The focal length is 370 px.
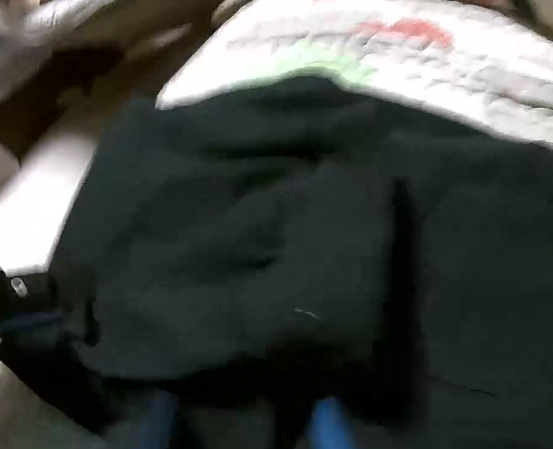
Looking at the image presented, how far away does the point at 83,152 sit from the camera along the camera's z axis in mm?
895

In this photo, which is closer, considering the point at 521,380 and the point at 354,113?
the point at 521,380

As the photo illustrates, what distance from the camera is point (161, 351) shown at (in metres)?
0.119

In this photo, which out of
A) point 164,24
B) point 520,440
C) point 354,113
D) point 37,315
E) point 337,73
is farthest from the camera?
point 164,24

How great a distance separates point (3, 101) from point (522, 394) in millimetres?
1247

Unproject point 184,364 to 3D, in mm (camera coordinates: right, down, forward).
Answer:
(-30, 46, 113)

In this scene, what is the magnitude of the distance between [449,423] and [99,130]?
3.477 feet

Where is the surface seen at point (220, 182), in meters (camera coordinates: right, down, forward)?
(-0.024, -0.018, 0.157)

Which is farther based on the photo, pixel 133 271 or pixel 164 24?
pixel 164 24

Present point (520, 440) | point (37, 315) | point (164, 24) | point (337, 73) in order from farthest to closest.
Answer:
point (164, 24) → point (337, 73) → point (37, 315) → point (520, 440)

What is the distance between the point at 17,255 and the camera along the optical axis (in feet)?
2.304

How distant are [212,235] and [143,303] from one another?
3.7 centimetres

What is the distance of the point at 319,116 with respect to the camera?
0.171m

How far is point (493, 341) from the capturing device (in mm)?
121

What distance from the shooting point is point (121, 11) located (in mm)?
481

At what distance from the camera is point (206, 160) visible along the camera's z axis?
0.551 feet

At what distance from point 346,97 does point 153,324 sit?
0.474 feet

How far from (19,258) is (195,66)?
2.176ft

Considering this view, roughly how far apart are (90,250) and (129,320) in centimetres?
5.2

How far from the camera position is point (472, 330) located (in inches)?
4.95

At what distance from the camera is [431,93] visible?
234 millimetres

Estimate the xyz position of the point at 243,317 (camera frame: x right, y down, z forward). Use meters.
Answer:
(-0.010, 0.029, 0.112)

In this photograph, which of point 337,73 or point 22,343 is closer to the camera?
point 22,343
